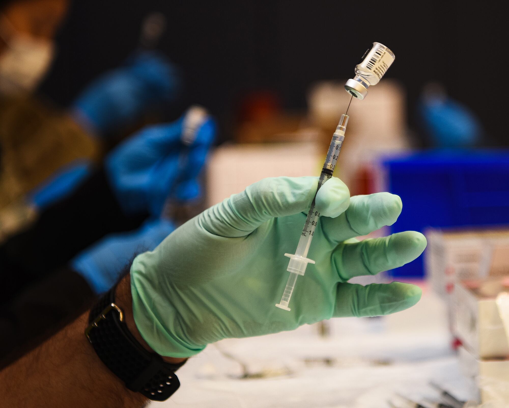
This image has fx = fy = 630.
the vaccine vial seen at (370, 69) observed depth - 36.6 centimetres
viewer distance to the spot at pixel (332, 188) - 33.3 centimetres
range to the black wristwatch - 37.9 centimetres
the black wristwatch seen at (128, 353) to the vaccine vial seen at (370, 69) straight line - 22.1 centimetres
